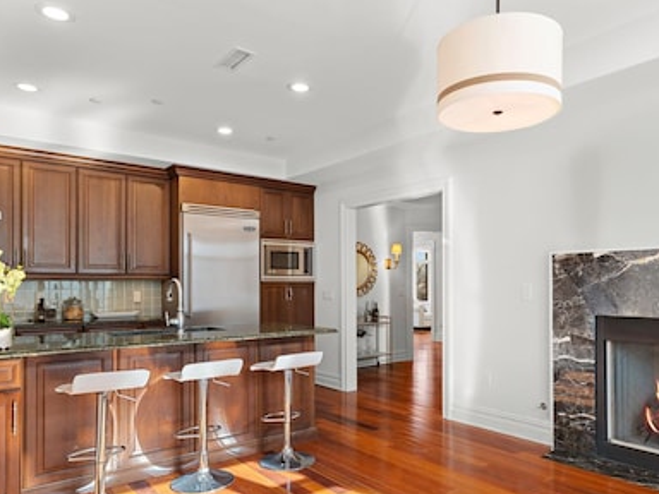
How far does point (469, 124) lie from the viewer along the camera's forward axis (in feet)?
7.11

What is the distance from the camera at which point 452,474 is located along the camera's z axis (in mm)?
3330

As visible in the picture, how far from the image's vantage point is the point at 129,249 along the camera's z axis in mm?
5468

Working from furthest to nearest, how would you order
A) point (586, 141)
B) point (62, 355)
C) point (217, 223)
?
1. point (217, 223)
2. point (586, 141)
3. point (62, 355)

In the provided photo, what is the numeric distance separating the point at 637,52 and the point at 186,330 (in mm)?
3591

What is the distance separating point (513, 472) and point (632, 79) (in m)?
2.58

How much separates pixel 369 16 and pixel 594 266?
2.25 metres

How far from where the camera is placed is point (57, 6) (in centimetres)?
301

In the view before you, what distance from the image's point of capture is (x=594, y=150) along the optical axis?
148 inches

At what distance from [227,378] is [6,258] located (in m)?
2.47

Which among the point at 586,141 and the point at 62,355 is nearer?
the point at 62,355

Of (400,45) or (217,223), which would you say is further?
(217,223)

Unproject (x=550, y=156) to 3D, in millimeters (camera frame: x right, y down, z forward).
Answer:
(1715, -688, 4059)

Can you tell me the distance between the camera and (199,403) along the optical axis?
3420 millimetres

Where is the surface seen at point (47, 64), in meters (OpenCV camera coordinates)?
(-1.86, -1.20, 3.77)

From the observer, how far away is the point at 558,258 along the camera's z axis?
3837mm

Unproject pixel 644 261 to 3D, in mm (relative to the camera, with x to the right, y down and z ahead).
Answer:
(2082, 100, 3357)

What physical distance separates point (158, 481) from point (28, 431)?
0.83 meters

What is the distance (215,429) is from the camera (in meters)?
3.66

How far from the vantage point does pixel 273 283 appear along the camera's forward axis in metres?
6.15

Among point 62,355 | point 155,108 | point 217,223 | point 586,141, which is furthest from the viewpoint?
point 217,223

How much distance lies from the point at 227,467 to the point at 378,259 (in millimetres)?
5370

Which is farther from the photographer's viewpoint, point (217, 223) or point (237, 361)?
point (217, 223)
